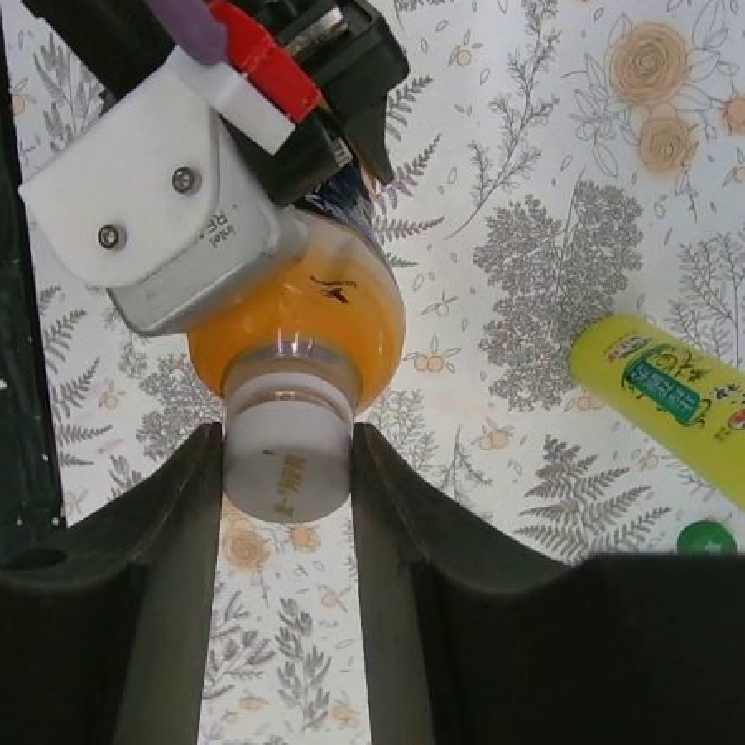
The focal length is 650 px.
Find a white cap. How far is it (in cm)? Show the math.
Position in the image: (285, 446)
Opposite edges: (285, 522), (289, 373)
Size in pixels = sqrt((289 - 285)^2 + (522 - 373)^2) = 149 px
True size: about 3.4 cm
Distance from the camera = focal length * true size / size in pixels = 650 * 3.4 / 149 = 14.8 cm
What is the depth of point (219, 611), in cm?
42.6
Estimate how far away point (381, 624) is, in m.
0.101
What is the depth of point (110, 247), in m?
0.135
